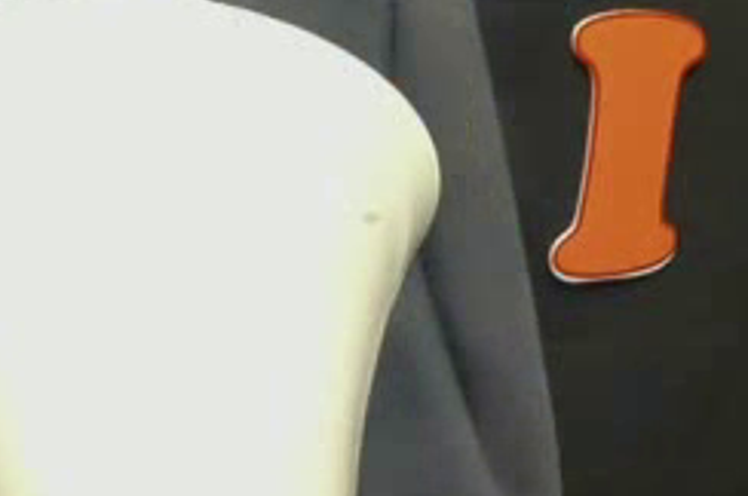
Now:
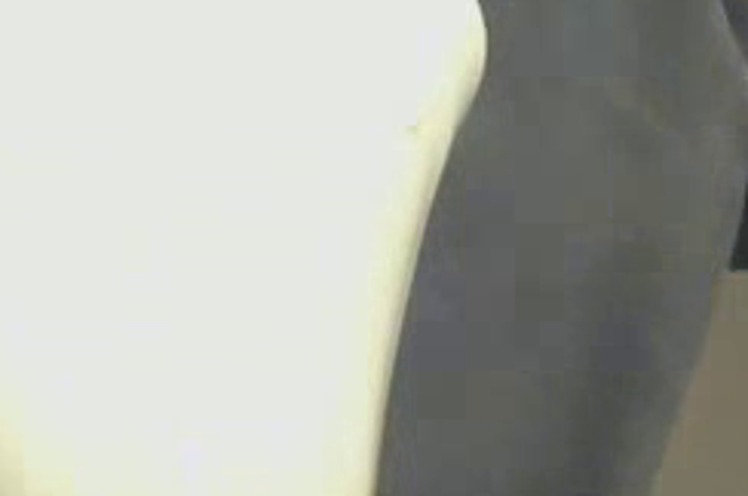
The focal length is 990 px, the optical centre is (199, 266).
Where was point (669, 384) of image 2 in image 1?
out of view
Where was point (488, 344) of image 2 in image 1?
out of view
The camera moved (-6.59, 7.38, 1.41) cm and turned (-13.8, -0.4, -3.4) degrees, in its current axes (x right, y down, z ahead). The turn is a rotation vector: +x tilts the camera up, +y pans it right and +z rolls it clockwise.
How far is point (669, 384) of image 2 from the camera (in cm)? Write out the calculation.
In image 1: out of view, so can't triangulate
Estimated depth ≈ 27.6 cm
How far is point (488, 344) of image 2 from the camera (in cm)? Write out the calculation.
In image 1: out of view, so can't triangulate
Estimated depth ≈ 25.8 cm
